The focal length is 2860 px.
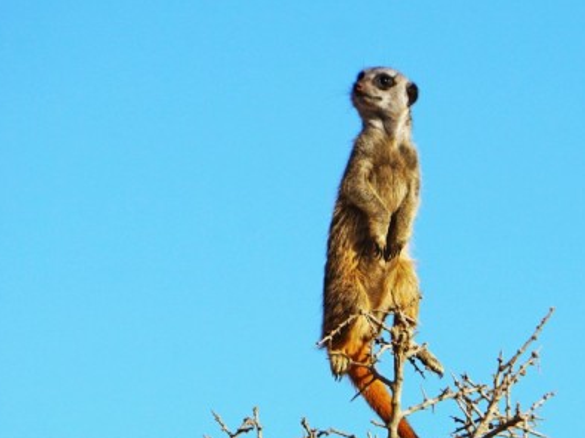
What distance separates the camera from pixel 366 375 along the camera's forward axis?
42.5ft

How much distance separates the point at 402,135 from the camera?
15.7 meters

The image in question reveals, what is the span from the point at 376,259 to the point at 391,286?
20 centimetres

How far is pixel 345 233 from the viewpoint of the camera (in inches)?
586

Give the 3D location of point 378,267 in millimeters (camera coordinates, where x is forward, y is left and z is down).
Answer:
(14804, -445, 249)

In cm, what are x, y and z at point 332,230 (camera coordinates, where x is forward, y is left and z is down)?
(1494, -21, 6)

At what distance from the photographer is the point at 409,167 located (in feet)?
50.6

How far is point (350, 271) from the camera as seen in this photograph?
14691 millimetres

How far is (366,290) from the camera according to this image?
14.7 m

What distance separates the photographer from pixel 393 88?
15789 millimetres

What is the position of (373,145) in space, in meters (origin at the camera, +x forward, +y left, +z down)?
(15.55, -0.44, -0.40)

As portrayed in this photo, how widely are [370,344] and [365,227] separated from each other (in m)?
2.06

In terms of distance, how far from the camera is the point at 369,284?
14.7 meters

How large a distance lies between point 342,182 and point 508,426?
5.94 metres

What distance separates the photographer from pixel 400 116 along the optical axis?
1578 cm

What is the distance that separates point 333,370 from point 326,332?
3.20 feet
